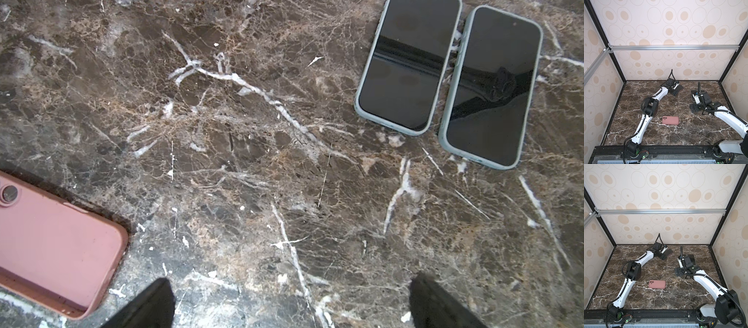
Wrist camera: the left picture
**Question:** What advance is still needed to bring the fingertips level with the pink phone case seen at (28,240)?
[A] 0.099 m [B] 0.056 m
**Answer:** [A]

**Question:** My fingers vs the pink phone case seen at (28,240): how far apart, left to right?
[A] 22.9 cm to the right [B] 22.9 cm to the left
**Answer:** [B]

